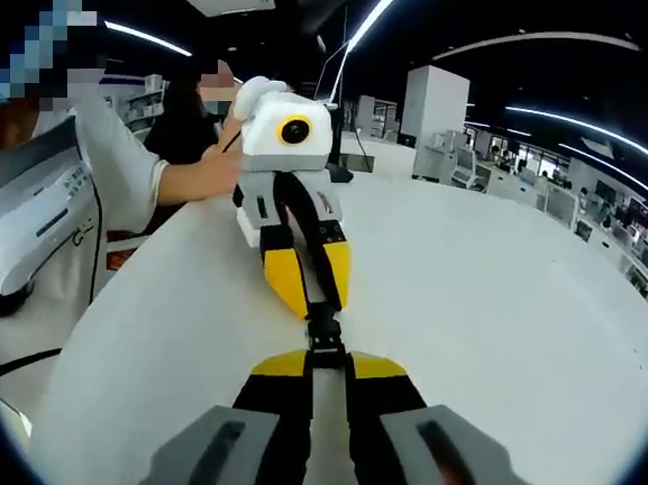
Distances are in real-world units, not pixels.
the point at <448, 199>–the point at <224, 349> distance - 52.0 centimeters
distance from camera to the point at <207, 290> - 16.6 centimeters
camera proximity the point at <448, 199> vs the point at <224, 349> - the point at <224, 349>
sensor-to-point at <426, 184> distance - 58.1 centimeters
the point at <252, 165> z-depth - 18.4 centimeters
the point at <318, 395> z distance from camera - 10.4 centimeters
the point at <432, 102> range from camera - 329.3 centimeters
